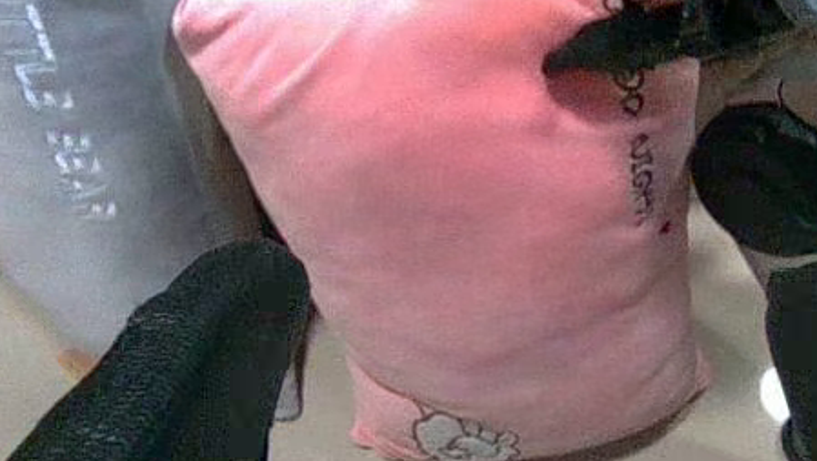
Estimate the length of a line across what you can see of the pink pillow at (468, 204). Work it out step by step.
Physical size: about 24.3 cm
Edge pixels: (282, 232), (685, 172)
Size in the image = sqrt((685 - 282)^2 + (232 - 172)^2) = 407 px
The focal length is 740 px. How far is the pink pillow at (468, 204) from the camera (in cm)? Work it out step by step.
Depth = focal length * physical size / size in the image = 740 * 24.3 / 407 = 44.2 cm
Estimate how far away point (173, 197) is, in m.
0.455
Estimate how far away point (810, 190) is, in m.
0.381
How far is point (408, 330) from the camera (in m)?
0.474
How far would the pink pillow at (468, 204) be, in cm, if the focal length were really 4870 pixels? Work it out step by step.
Depth = focal length * physical size / size in the image = 4870 * 24.3 / 407 = 290.8 cm
